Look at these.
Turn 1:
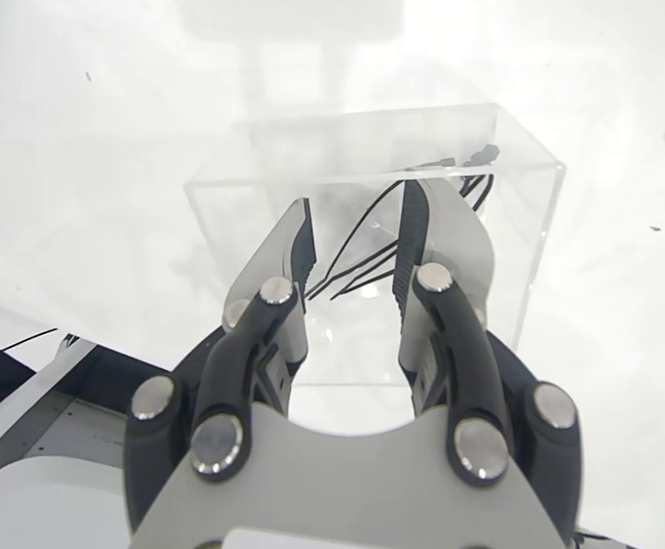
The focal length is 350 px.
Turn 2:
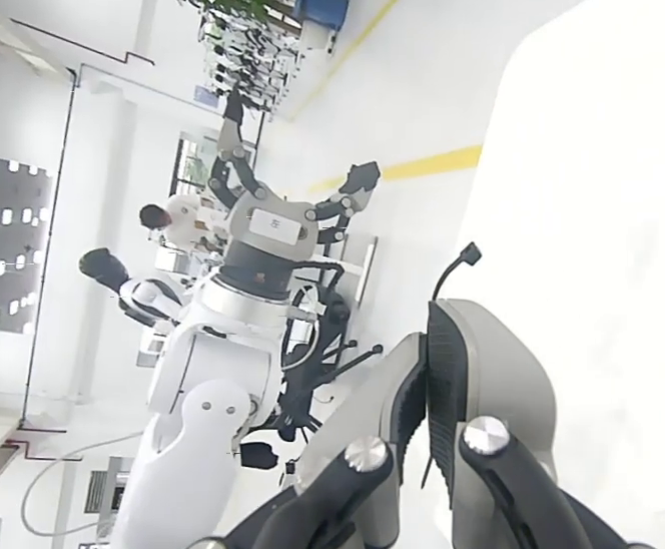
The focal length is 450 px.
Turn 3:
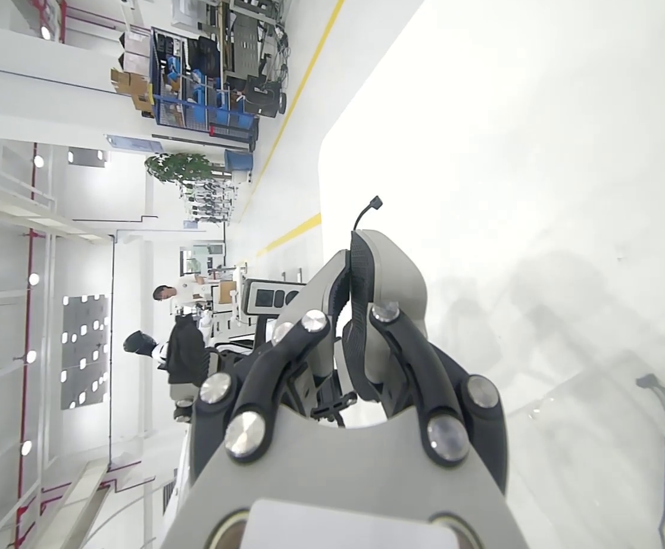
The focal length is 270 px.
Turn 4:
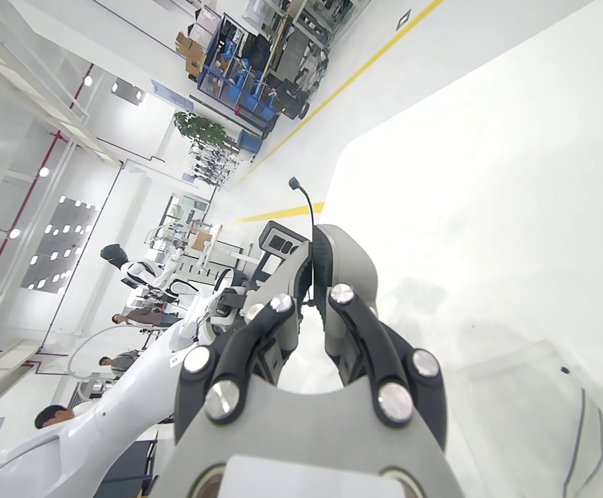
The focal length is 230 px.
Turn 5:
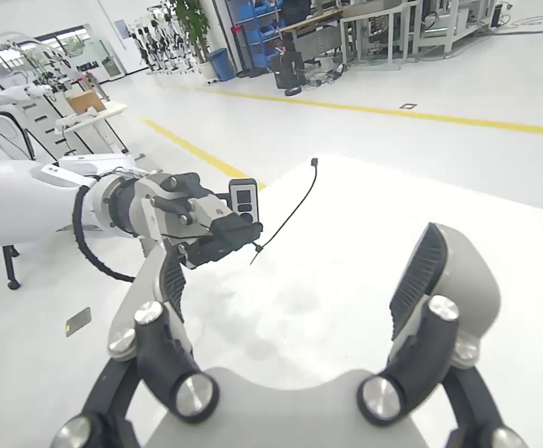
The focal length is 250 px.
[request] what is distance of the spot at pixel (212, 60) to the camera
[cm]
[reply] 481.6
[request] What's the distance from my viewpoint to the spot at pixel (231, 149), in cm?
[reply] 255.5
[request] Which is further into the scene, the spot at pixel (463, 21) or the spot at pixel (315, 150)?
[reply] spot at pixel (463, 21)
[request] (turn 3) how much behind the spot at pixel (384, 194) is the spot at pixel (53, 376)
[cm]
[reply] 538.3
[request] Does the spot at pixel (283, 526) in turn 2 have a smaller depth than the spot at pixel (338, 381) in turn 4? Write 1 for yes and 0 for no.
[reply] 1
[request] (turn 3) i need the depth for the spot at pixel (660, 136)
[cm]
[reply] 12.2
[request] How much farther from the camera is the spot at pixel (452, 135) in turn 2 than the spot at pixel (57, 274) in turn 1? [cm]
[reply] 200.9
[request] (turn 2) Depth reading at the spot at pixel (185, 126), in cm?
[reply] 706.1
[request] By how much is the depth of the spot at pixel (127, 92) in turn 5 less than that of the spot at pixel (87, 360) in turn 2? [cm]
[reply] 164.8
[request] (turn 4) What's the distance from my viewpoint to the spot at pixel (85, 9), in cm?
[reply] 357.9
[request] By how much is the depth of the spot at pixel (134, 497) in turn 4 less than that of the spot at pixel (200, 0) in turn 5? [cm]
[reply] 121.4
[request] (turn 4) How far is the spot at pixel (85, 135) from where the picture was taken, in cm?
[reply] 502.9
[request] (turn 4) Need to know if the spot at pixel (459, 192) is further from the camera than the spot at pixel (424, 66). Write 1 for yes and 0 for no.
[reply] 0
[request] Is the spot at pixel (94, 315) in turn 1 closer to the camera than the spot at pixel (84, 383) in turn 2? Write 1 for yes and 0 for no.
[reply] 1
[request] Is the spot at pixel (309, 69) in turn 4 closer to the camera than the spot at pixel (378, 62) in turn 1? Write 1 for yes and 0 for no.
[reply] 0
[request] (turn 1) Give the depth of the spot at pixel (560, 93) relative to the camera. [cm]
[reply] 9.4
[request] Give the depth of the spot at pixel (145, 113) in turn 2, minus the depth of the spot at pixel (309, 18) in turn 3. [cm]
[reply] 467.7
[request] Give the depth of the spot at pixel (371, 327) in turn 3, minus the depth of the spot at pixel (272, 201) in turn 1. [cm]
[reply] -4.2
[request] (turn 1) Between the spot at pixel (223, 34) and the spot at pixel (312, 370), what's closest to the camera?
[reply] spot at pixel (223, 34)
